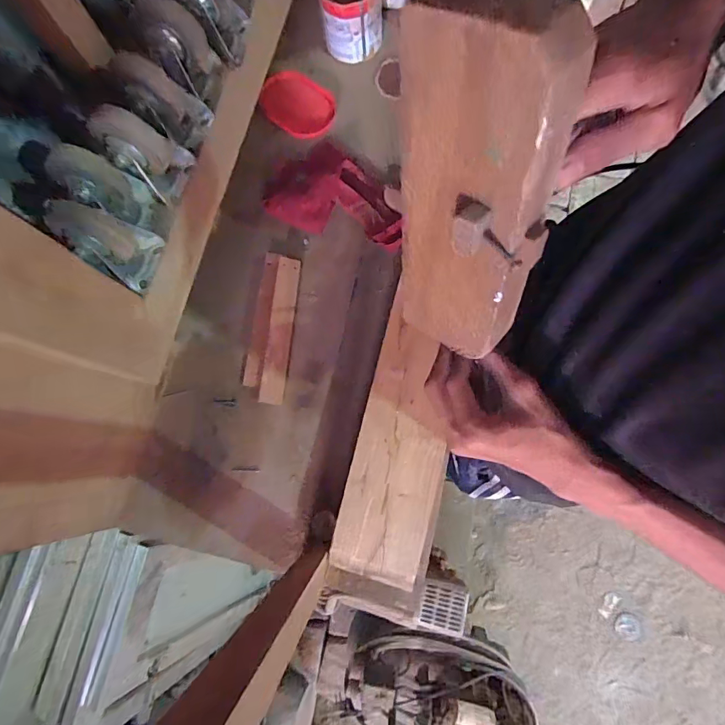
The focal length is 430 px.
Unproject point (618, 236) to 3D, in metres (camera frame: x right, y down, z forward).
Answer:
(0.173, -0.085, 0.288)

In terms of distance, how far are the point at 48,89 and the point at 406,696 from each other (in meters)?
1.386

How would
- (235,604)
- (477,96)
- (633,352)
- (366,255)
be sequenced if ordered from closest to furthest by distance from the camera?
(477,96) < (633,352) < (366,255) < (235,604)

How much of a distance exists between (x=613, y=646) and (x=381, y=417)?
1.296 metres

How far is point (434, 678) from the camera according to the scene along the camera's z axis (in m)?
1.063

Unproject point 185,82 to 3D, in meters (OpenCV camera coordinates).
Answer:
(-0.193, -0.305, 0.463)

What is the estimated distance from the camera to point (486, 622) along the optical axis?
1299mm

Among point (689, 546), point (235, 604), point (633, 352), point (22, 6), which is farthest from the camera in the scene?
point (235, 604)

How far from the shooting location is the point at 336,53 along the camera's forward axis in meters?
0.767

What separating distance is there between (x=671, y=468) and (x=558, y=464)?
7.1cm

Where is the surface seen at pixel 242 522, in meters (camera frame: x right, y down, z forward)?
(-0.171, 0.229, 0.607)

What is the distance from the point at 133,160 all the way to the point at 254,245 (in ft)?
0.951

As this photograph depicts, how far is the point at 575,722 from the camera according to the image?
49.61 inches

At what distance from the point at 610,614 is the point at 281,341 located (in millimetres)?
1368

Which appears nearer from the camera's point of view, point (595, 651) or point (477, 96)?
point (477, 96)

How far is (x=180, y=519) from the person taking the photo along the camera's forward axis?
0.607m

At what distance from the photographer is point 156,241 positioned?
45.2cm

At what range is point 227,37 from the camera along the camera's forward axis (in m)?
0.496

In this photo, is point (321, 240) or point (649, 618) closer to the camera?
point (321, 240)

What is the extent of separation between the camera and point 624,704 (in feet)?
4.148

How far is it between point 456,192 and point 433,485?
1.422 feet

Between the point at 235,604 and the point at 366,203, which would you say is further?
the point at 235,604

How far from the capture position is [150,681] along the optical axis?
30.36 inches
